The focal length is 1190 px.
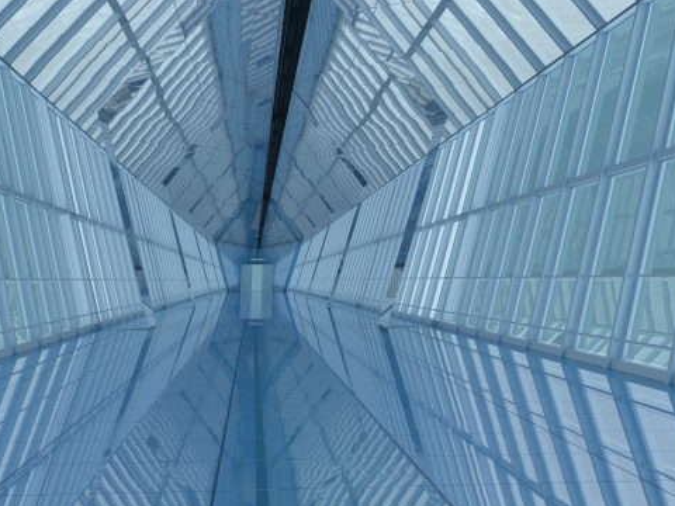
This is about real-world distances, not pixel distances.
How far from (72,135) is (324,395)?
1623 centimetres

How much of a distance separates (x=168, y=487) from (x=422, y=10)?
329 inches

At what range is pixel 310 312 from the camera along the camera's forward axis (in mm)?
37114

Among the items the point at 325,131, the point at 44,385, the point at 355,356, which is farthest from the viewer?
the point at 325,131

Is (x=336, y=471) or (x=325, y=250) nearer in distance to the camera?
(x=336, y=471)

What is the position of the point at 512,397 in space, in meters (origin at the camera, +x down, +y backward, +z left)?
(1.10, -10.44, -1.43)

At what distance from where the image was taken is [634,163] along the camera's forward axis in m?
14.4

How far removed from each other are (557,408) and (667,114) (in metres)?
5.33

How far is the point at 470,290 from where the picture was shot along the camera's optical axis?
23562mm

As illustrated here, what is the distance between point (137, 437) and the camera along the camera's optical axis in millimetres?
8030

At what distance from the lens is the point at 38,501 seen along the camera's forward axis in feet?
19.2

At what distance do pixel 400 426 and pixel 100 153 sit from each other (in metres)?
18.2

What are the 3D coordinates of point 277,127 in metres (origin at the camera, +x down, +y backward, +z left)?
(-2.35, -23.28, 1.15)

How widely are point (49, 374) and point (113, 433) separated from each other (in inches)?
209

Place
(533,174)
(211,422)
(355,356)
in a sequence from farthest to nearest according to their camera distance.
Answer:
(533,174), (355,356), (211,422)

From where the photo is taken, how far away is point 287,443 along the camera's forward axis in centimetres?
769

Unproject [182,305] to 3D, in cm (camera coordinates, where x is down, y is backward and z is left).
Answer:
(164, -4467, 541)

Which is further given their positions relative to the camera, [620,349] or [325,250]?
[325,250]

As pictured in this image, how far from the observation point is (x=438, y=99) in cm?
2260

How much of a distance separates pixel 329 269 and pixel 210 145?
120 feet

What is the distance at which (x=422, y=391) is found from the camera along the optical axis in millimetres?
11028

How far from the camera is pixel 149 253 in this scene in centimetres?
4504
